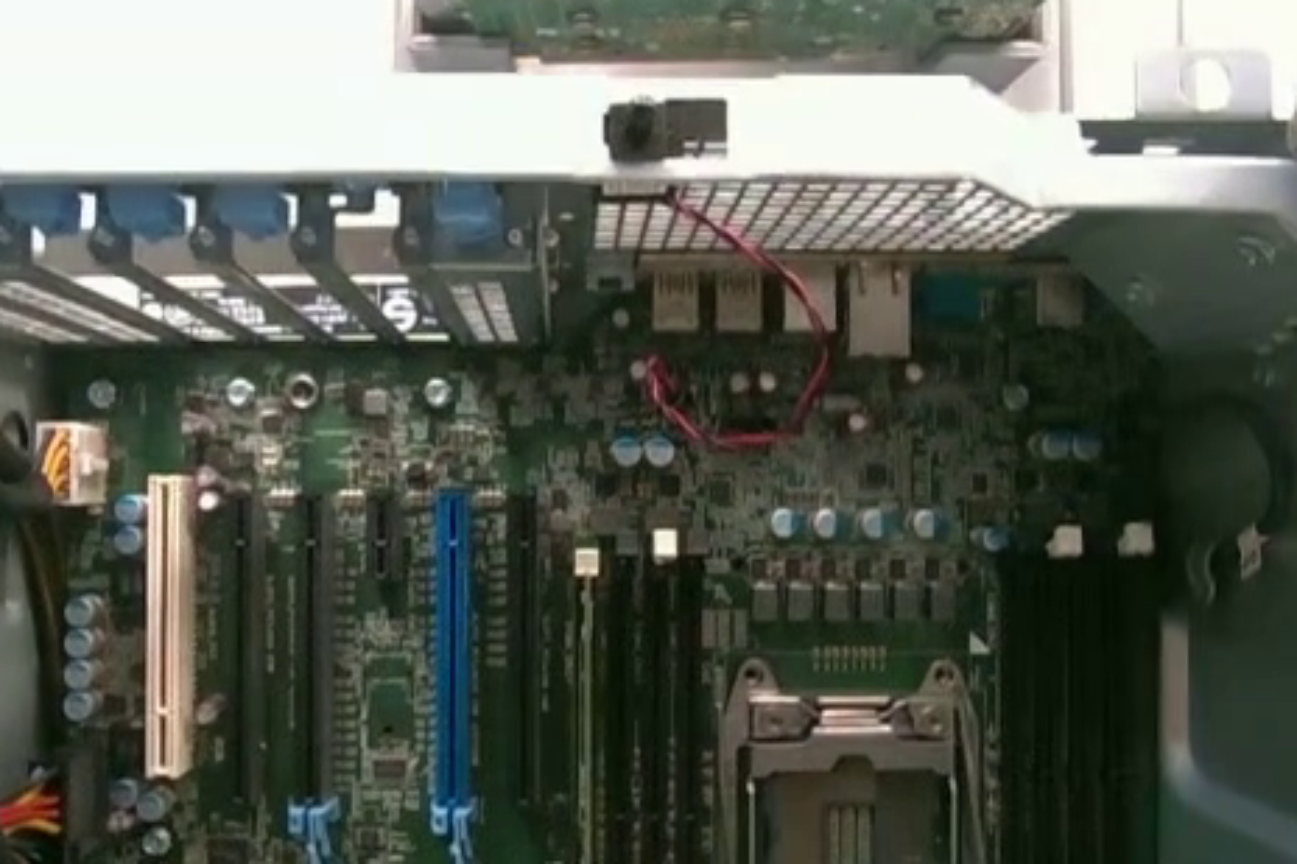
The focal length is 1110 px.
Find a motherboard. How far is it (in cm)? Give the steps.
Position in the image: (459, 658)
Endpoints: (65, 710), (1001, 630)
Size in pixels = sqrt((1001 - 65)^2 + (710 - 630)^2) = 939 px
Real size ≈ 27.6 cm
Depth = focal length * real size / size in pixels = 1110 * 27.6 / 939 = 32.6 cm
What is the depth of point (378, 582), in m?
0.328
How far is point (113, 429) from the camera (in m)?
0.330
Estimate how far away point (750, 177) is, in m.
0.180
